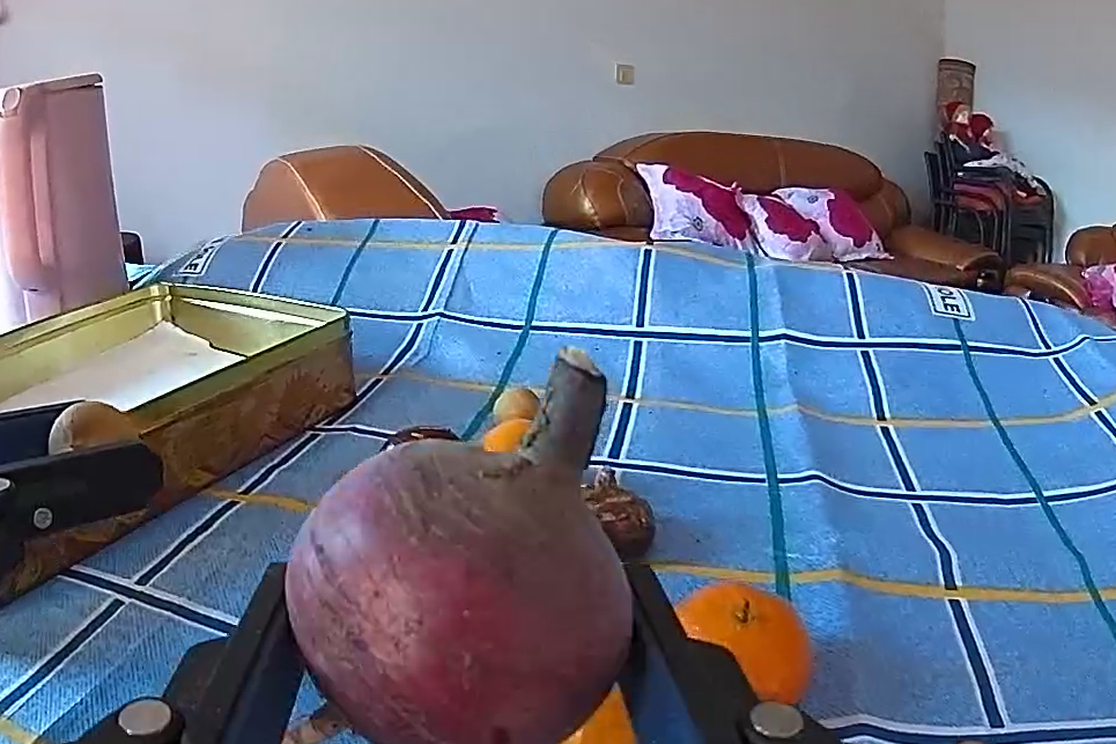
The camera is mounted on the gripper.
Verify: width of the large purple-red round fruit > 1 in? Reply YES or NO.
YES

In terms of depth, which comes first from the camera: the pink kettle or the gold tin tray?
the gold tin tray

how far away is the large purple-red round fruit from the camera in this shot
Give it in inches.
approximately 3.3 in

